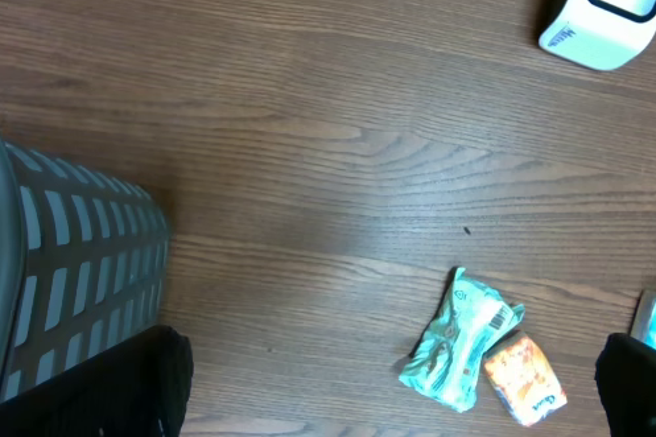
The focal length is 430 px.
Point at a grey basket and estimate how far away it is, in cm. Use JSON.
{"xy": [78, 289], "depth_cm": 20.6}
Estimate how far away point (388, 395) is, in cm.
41.3
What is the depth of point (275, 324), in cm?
40.0
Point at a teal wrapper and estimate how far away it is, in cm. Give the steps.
Pixel: (474, 320)
Edge pixels: (431, 396), (492, 289)
Span in pixels = √((492 - 431)² + (396 - 289)²) = 123 px
Physical span ≈ 11.0 cm
Distance from the camera = focal length · physical span / span in pixels = 430 · 11.0 / 123 = 38.5 cm
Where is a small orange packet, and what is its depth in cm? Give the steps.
Pixel: (518, 370)
Edge pixels: (499, 394), (548, 364)
Span in pixels = √((548 - 499)² + (394 - 364)²) = 57 px
Physical span ≈ 5.4 cm
Distance from the camera = focal length · physical span / span in pixels = 430 · 5.4 / 57 = 40.7 cm
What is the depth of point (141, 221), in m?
0.301
